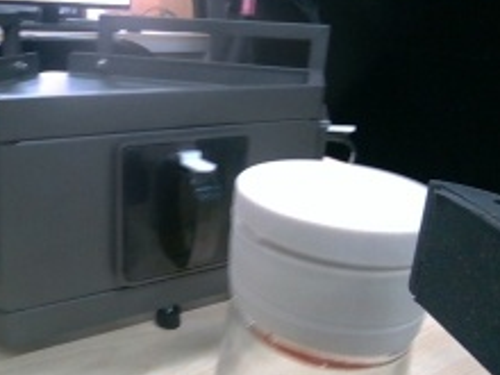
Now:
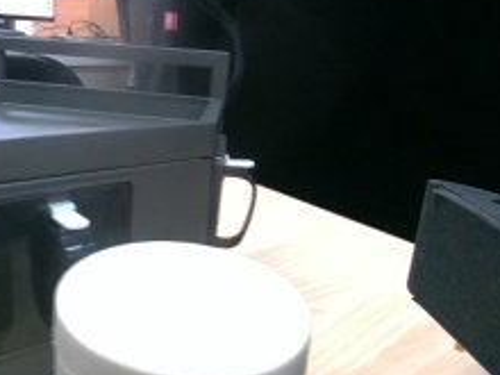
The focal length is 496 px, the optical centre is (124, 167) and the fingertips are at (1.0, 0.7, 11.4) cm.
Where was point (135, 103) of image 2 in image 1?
[241, 74]
